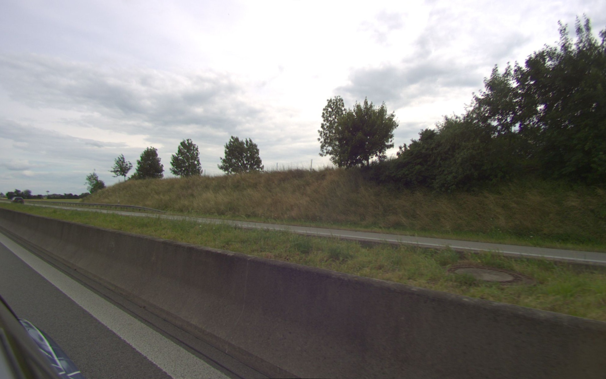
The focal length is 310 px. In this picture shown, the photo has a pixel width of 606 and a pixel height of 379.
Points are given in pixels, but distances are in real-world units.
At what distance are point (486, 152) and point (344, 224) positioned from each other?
31.3ft

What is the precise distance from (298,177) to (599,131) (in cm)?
2267

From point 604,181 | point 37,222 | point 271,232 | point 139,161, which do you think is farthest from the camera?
point 139,161

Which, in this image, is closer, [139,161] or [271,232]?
[271,232]

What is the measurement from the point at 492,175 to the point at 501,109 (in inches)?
149

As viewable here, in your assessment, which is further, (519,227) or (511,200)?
(511,200)

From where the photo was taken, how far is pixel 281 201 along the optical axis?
92.6 ft

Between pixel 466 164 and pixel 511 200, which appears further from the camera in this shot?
pixel 466 164

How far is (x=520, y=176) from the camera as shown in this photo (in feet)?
61.0

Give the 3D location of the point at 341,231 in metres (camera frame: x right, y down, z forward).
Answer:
(2.26, 2.17, 16.45)

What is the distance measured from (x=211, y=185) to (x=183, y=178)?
12107 millimetres

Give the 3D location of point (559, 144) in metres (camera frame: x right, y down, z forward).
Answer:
(13.99, -2.31, 16.89)

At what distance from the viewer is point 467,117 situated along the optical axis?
19.1 meters

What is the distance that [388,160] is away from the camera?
23.6 m

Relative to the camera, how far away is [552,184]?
55.8 ft

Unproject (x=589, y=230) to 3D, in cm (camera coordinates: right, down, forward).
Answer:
(1266, 177, 1369)

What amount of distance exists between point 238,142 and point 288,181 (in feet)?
57.8

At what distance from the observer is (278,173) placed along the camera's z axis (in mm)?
34763

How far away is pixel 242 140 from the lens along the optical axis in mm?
46809

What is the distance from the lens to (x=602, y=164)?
17.1 m

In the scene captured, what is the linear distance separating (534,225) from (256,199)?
69.9 feet

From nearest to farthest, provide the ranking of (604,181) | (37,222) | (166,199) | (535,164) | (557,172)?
(37,222)
(604,181)
(557,172)
(535,164)
(166,199)

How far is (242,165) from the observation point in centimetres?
4420
